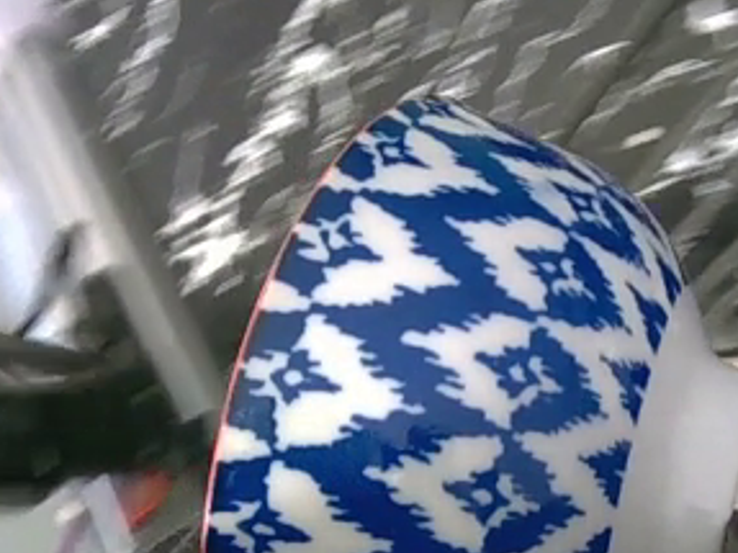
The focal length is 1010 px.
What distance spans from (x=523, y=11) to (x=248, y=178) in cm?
19.3

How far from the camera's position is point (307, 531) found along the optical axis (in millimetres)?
115

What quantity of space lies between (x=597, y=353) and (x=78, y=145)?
61.0 centimetres

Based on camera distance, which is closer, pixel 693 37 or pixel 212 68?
pixel 693 37

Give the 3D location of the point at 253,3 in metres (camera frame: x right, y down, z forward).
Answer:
(-0.059, -0.141, 0.557)

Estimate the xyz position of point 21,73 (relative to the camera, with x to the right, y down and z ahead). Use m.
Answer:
(-0.235, -0.136, 0.739)

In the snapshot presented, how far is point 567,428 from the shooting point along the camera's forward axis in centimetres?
11.8

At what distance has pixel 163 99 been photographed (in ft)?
2.030

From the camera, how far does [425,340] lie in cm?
12.0

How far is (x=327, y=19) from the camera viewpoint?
1.680ft

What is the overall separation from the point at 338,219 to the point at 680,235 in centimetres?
26.1

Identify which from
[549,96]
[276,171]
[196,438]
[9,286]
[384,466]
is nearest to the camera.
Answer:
[384,466]

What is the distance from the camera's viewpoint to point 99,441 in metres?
0.568

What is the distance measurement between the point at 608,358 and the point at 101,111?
593 mm

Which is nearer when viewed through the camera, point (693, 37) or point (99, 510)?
point (693, 37)

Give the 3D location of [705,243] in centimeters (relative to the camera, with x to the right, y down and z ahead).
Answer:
(12.0, -1.2, 35.3)

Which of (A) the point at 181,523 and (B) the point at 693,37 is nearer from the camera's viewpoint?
(B) the point at 693,37

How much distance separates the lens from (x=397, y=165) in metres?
0.137

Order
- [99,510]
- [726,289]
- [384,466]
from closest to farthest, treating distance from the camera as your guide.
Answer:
[384,466] < [726,289] < [99,510]

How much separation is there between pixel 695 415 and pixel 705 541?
0.017 meters

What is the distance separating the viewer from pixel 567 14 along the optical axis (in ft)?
1.329

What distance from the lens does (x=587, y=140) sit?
15.55 inches
